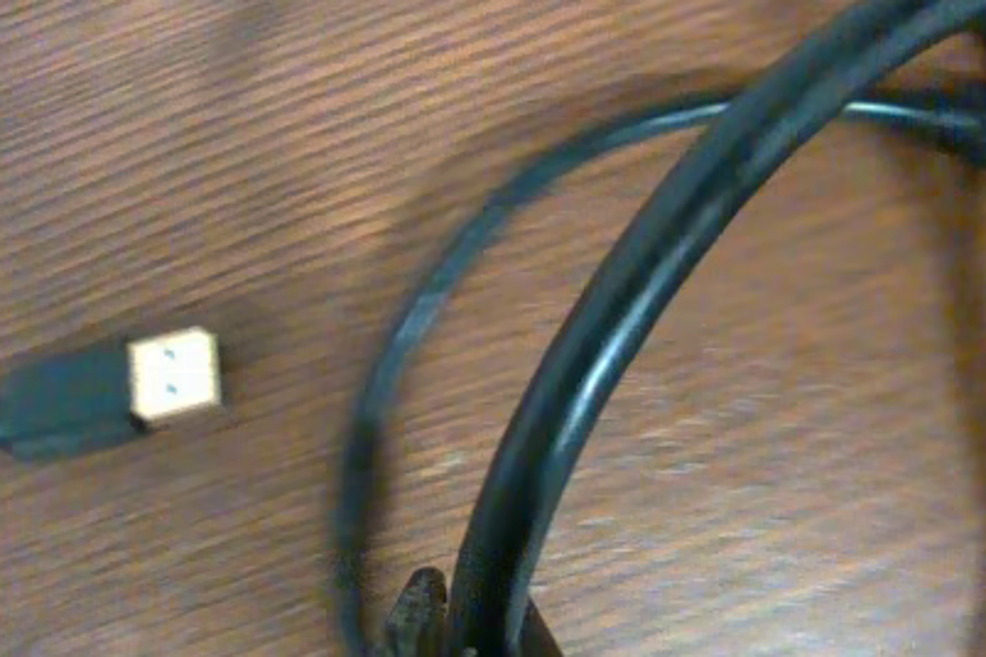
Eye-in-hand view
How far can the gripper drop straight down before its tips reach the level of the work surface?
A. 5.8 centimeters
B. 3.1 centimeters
B. 3.1 centimeters
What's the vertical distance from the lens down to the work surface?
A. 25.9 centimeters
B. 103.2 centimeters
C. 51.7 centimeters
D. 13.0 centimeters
D. 13.0 centimeters
